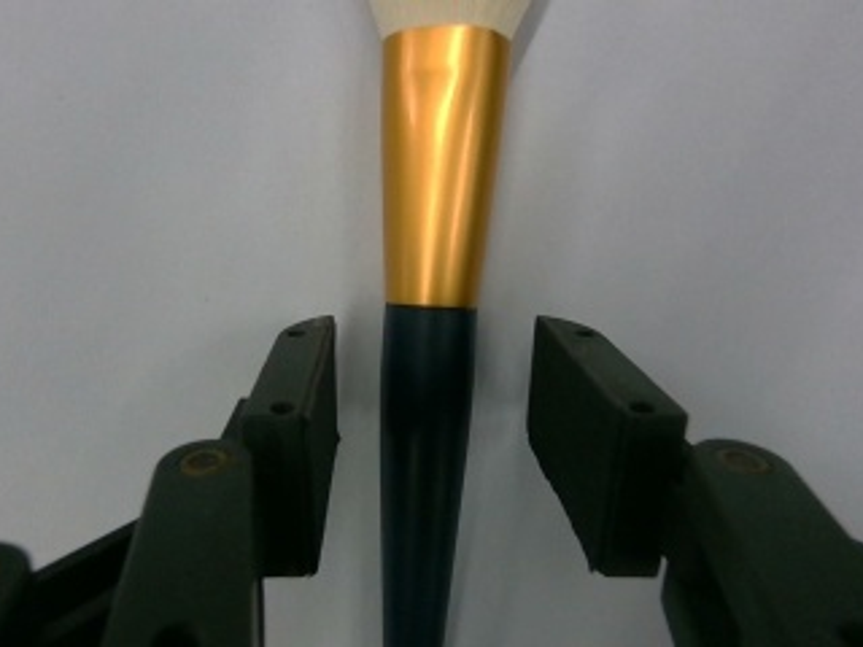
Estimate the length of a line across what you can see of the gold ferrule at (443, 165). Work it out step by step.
Real span ≈ 1.7 cm
Endpoints: (384, 165), (494, 165)
Span in the image = 494 − 384 = 110 px
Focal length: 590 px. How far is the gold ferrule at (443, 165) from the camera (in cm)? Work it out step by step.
Distance = focal length × real span / span in the image = 590 × 1.7 / 110 = 9.1 cm
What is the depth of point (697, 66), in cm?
11.3
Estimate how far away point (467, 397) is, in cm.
9.5
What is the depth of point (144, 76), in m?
0.12
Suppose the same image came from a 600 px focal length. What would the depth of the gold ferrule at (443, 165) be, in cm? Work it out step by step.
Distance = focal length × real span / span in the image = 600 × 1.7 / 110 = 9.3 cm
